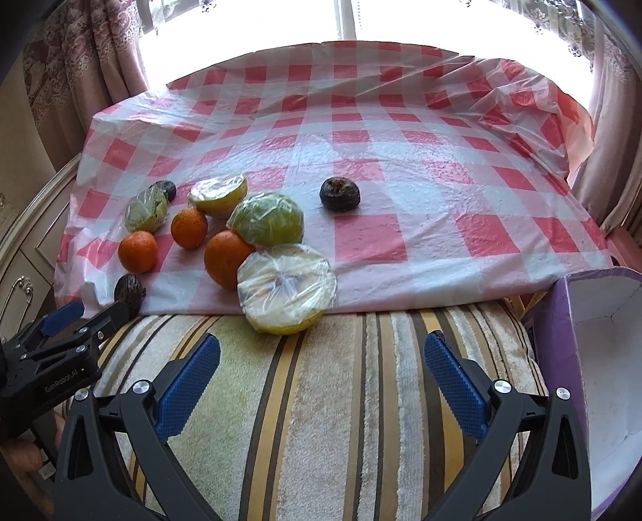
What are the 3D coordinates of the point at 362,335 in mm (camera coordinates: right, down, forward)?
(24, 41, 142)

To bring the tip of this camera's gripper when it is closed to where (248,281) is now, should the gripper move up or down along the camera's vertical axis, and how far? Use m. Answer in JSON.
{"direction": "up", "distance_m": 0.027}

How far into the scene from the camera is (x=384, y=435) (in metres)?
0.09

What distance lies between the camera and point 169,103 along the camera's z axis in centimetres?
41.7

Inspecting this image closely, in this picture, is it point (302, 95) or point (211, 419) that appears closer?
point (211, 419)

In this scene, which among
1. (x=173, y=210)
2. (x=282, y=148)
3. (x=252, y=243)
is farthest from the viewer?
(x=282, y=148)

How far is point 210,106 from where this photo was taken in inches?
18.15

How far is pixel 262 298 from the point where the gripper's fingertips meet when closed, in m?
0.04

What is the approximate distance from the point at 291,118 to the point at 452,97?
365 millimetres

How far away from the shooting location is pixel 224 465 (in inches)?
3.00

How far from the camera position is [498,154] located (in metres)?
0.30

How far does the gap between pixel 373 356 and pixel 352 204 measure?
13.8 centimetres

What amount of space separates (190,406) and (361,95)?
0.61 meters

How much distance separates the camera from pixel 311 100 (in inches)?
18.61

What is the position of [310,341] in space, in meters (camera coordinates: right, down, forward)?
(-0.007, 0.044, 0.138)

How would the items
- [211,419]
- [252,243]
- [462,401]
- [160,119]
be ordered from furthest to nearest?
[160,119] > [252,243] > [211,419] > [462,401]

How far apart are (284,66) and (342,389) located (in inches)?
26.36

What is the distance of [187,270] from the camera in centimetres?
19.9

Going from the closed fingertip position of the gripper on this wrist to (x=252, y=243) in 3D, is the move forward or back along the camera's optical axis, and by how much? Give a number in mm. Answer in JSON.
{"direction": "forward", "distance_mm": 35}

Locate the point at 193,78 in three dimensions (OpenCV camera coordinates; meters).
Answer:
(-0.346, -0.501, 0.451)

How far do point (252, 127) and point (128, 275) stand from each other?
395 millimetres

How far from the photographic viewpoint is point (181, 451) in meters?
0.08

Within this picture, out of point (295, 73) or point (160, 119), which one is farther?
point (295, 73)

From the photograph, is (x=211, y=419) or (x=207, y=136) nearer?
(x=211, y=419)

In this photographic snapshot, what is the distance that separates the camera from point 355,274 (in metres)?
0.18

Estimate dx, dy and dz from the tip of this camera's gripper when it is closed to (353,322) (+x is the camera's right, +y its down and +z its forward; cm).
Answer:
(1.8, -0.1, 2.3)

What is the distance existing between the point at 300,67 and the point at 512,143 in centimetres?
50.9
